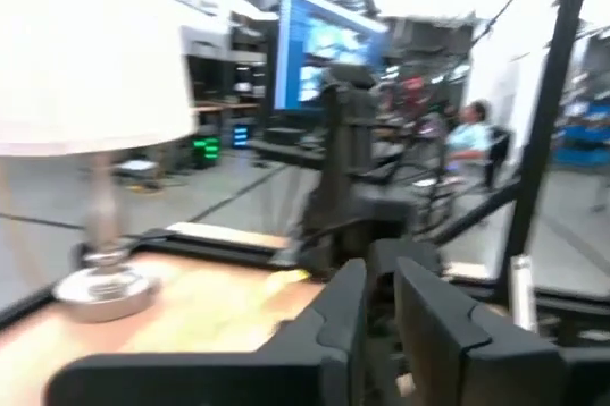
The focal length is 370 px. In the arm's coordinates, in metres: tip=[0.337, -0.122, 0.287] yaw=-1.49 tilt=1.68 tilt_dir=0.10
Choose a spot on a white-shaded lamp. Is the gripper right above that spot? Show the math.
White-shaded lamp: at (83, 87)
Spot straight below the gripper: below the image
Gap right in the image ≈ -0.300 m
Gap up in the image ≈ 0.310 m
Image right, in the arm's axes = (cos(yaw), sin(yaw)) = (cos(-1.49), sin(-1.49)) = (0.081, -0.997)
Image up, in the arm's axes = (-sin(yaw), cos(yaw)) = (0.997, 0.081)
Move = gap right * image right + gap up * image up = -0.300 * (0.081, -0.997) + 0.310 * (0.997, 0.081) = (0.285, 0.324) m
New position = tip + move = (0.337, -0.122) + (0.285, 0.324) = (0.622, 0.202) m
Length of the move = sqrt(0.285^2 + 0.324^2) = 0.432 m
Lined up (within 0.02 m)? 0.432 >= 0.02, so no
